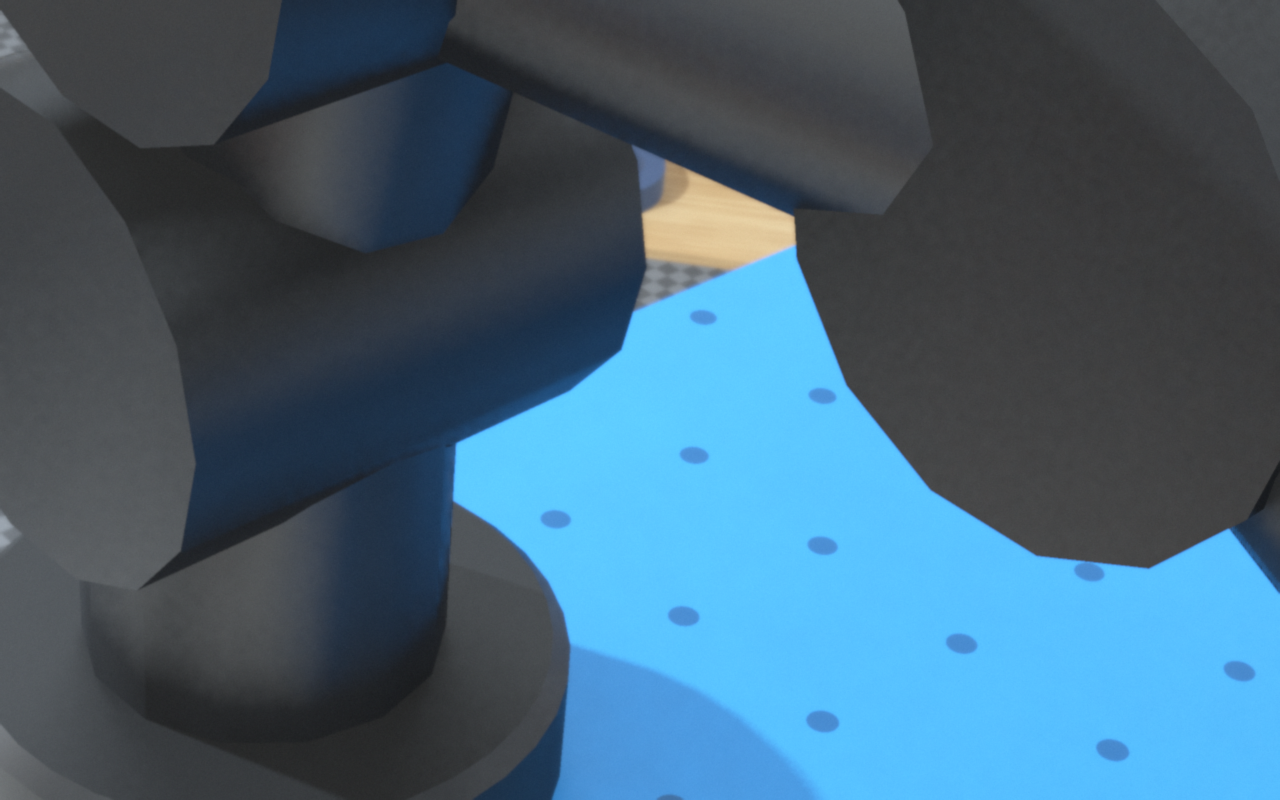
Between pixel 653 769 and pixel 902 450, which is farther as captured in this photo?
pixel 653 769

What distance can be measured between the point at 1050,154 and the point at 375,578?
19.3cm

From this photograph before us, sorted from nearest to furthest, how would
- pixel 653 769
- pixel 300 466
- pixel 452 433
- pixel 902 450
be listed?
1. pixel 902 450
2. pixel 300 466
3. pixel 452 433
4. pixel 653 769

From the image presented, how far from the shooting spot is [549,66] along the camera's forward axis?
1.428 ft

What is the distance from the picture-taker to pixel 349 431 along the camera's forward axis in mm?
498

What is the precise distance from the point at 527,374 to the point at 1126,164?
6.65 inches

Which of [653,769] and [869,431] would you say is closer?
[653,769]

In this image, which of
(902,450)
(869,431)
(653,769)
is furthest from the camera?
(869,431)

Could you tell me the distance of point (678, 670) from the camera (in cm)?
63.8

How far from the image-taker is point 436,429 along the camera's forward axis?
519 mm

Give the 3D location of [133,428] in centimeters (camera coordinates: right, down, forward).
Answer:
(-8.8, 0.5, 48.2)

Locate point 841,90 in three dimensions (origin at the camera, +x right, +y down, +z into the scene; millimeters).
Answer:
(30, -47, 417)

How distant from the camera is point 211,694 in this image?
546 mm

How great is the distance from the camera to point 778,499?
697 mm

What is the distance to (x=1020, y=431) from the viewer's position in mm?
423

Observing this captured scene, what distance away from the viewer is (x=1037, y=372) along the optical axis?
416mm

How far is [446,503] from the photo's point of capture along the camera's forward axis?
0.559 meters

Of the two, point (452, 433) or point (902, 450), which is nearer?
point (902, 450)

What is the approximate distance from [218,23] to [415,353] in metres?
0.097

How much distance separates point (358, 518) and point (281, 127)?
9.5 centimetres

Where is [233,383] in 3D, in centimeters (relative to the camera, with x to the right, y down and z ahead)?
(-6.9, -0.3, 47.2)

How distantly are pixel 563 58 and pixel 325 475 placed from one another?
0.350 feet

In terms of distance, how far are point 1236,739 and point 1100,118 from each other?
0.281m
